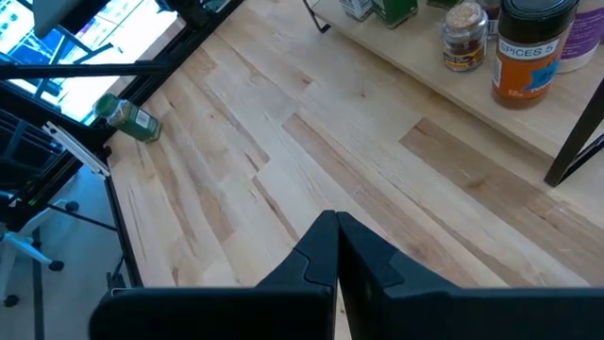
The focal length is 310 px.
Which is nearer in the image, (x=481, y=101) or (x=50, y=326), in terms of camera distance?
(x=481, y=101)

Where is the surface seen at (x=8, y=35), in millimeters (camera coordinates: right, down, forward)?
(-1860, -841, 1885)

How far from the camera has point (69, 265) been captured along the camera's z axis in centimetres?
180.3

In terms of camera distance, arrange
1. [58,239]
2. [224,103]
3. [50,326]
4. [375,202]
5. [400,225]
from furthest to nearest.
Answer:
[58,239], [50,326], [224,103], [375,202], [400,225]

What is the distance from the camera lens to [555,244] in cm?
26.5

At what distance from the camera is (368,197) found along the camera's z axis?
359mm

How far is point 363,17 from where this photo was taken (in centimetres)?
41.3

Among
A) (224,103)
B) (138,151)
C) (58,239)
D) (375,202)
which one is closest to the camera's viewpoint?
(375,202)

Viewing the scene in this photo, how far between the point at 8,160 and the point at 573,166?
2971 mm

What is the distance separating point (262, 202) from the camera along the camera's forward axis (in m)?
0.42

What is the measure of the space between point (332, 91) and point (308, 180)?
0.468 feet

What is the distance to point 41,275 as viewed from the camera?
189.5cm

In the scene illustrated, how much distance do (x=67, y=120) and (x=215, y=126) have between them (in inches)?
13.74

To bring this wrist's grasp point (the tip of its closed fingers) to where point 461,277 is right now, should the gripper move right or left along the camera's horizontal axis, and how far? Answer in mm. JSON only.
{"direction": "right", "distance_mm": 134}

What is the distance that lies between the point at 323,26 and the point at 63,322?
2.03 meters

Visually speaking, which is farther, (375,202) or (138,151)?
(138,151)

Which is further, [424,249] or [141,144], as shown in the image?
[141,144]

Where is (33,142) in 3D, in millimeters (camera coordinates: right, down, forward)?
(-2017, -214, 2221)

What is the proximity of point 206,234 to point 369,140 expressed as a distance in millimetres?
269

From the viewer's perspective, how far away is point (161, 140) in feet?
1.95

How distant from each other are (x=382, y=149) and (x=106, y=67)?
577mm

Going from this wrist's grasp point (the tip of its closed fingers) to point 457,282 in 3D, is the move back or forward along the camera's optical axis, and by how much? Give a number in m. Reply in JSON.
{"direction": "forward", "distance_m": 0.176}

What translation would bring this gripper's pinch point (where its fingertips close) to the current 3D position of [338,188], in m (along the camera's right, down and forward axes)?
(0.027, 0.003, 0.272)

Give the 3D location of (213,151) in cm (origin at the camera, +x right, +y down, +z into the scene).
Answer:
(-15.8, -3.3, 51.3)

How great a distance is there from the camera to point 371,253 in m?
0.07

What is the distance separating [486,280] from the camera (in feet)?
0.91

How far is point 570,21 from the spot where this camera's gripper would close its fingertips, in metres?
0.22
